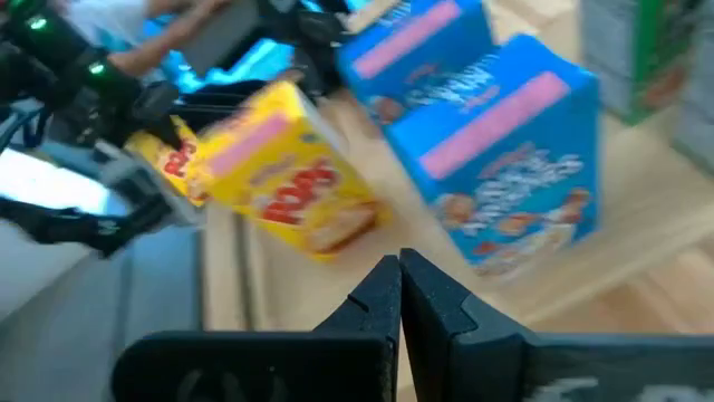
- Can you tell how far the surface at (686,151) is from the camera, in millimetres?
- It's 199 millimetres away.
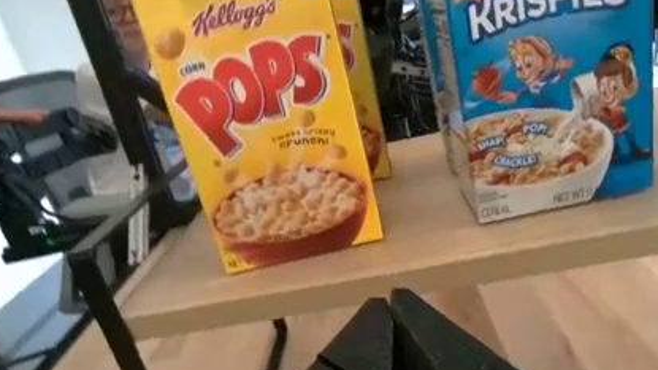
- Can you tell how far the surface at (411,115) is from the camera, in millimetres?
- It's 727 millimetres away.
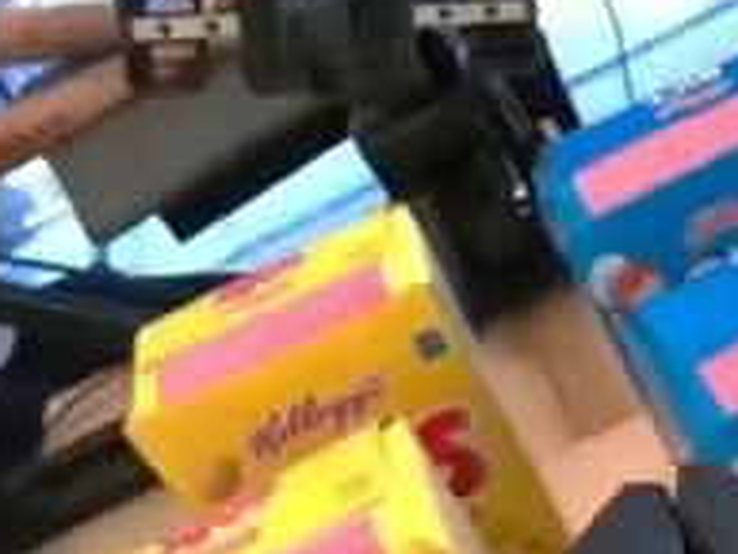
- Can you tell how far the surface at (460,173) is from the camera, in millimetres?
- It's 732 millimetres away.
